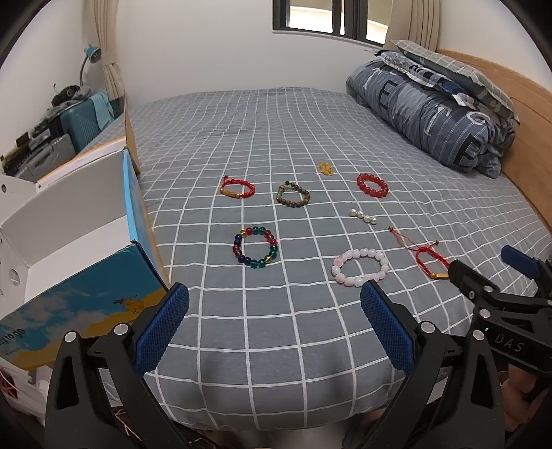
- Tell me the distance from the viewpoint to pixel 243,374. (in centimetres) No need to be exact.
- ~16 cm
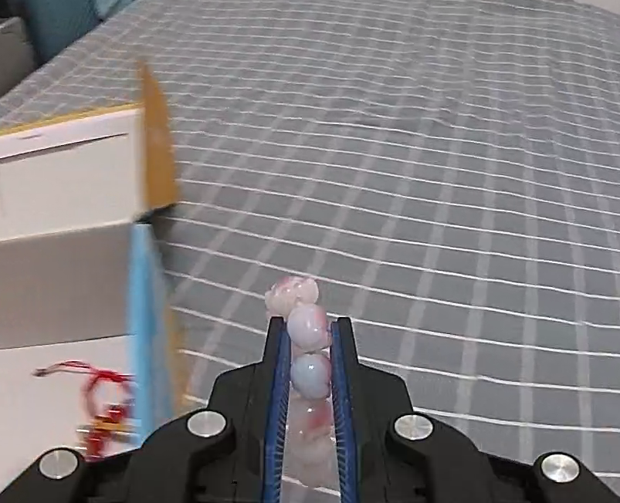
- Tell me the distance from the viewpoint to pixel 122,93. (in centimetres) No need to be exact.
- ~75 cm
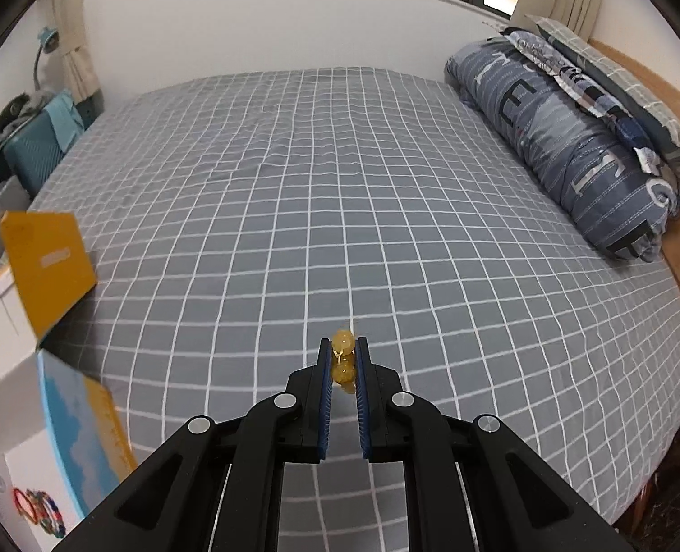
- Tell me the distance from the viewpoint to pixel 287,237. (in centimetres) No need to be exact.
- ~38 cm
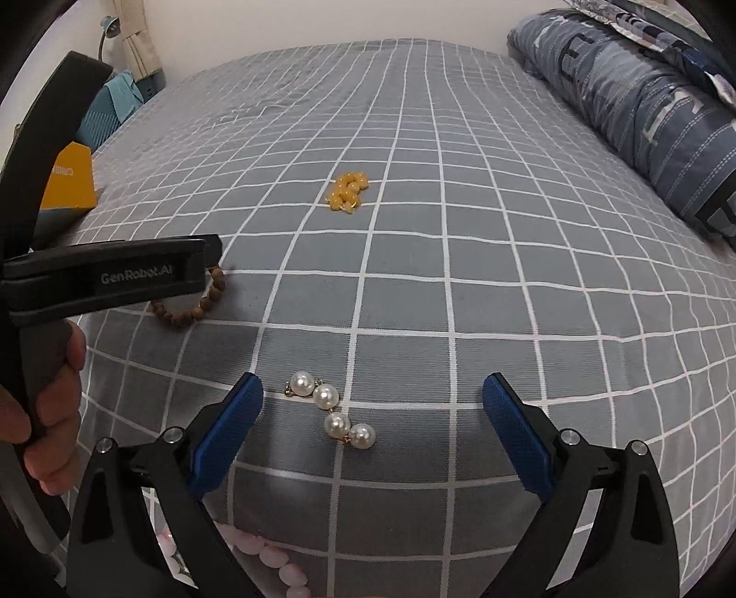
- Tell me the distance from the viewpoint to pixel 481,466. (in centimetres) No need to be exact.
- ~10 cm
